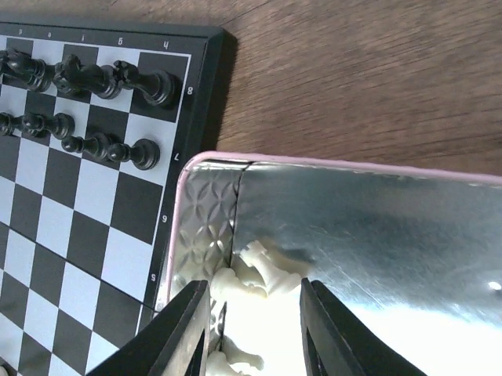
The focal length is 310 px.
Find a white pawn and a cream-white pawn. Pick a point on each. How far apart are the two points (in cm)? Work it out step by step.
White pawn: at (281, 282), depth ~ 13.5 cm
Cream-white pawn: at (220, 360), depth ~ 14.1 cm
Offset in the image plane ~ 4.7 cm
Depth offset = 14.1 - 13.5 = 0.6 cm
Distance = sqrt(offset in the image plane**2 + depth offset**2) = sqrt(4.7**2 + 0.6**2) = 4.7 cm
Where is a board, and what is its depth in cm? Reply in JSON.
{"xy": [86, 222], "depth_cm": 17.8}
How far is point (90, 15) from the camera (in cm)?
19.5
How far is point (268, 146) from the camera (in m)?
0.144
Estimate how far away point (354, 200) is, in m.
0.125
